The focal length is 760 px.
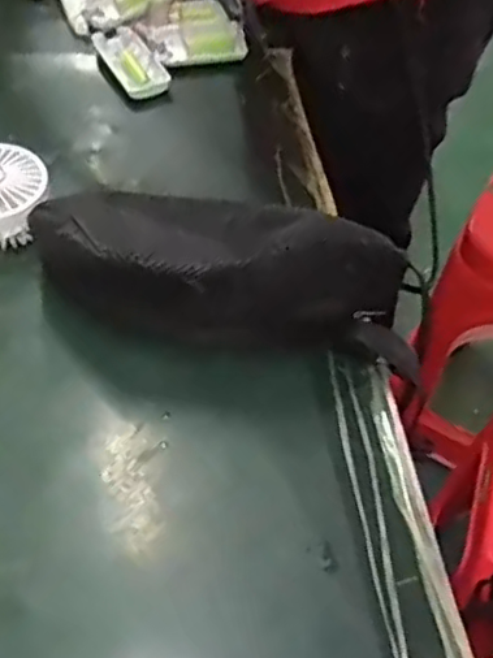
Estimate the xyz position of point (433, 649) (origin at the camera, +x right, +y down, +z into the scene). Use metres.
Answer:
(0.112, 0.191, 0.422)

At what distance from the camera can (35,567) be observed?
17.75 inches

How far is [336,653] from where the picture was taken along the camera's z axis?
42.4 centimetres

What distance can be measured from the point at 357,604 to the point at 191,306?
243 millimetres

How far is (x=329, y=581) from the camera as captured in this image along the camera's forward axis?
455mm

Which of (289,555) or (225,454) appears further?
(225,454)

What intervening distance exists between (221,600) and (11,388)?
0.715ft

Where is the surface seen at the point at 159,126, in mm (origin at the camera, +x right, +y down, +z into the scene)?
(-80, -177, 747)

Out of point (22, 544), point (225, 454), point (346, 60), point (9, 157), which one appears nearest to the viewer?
point (22, 544)

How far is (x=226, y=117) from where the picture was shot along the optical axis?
2.490 feet

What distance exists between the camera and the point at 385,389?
0.556 meters

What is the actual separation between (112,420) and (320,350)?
0.539ft

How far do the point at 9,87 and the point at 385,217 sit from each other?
42.5 cm

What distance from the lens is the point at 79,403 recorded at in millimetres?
542

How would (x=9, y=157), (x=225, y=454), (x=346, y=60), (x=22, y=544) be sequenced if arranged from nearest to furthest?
(x=22, y=544) → (x=225, y=454) → (x=9, y=157) → (x=346, y=60)

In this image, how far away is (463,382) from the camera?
4.887ft

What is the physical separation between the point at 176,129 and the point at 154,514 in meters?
0.397

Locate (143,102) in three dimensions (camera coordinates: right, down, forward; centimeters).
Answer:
(-9.6, -20.4, 76.9)

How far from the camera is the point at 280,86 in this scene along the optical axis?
0.795 m

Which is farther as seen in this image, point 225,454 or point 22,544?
point 225,454

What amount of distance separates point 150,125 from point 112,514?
40.3 centimetres

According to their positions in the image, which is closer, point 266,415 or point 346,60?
point 266,415

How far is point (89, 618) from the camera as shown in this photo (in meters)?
0.436
